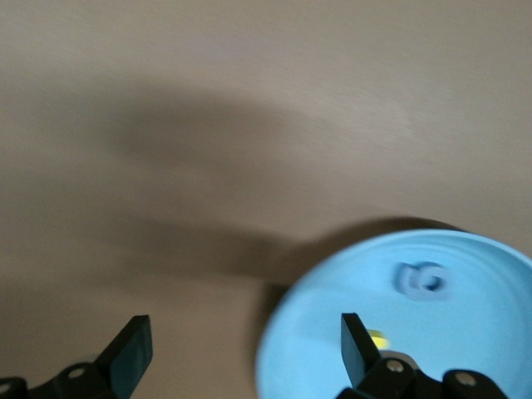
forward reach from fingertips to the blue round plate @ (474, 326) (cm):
4
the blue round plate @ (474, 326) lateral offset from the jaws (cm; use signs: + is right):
15
